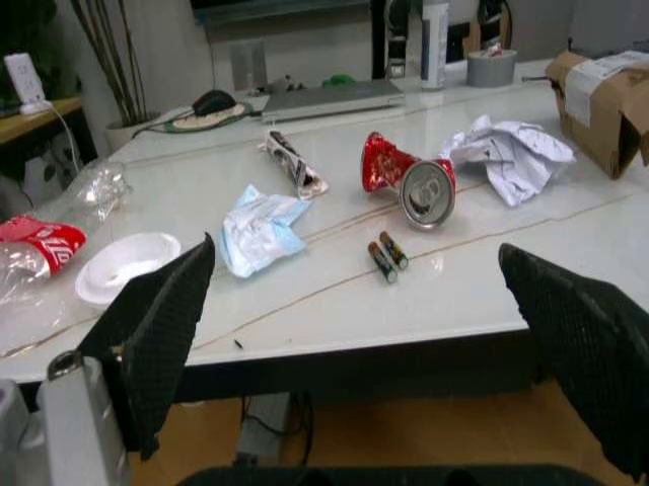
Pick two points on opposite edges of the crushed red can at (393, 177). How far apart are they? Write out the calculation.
Physical size ≈ 11.0 cm
Endpoints: (361, 165), (453, 202)
Size in pixels = √((453 − 361)² + (202 − 165)²) = 99 px
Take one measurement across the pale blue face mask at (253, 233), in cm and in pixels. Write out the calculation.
Physical size ≈ 8.7 cm
Endpoints: (223, 225), (303, 247)
Size in pixels = √((303 − 223)² + (247 − 225)²) = 83 px
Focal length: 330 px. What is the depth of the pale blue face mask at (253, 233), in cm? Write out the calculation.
Distance from the camera = focal length × physical size / size in pixels = 330 × 8.7 / 83 = 34.6 cm
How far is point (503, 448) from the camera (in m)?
0.99
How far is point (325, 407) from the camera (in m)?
1.14
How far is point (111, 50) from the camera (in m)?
2.15
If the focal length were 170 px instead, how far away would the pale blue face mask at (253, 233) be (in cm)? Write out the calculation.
Distance from the camera = focal length × physical size / size in pixels = 170 × 8.7 / 83 = 17.8 cm
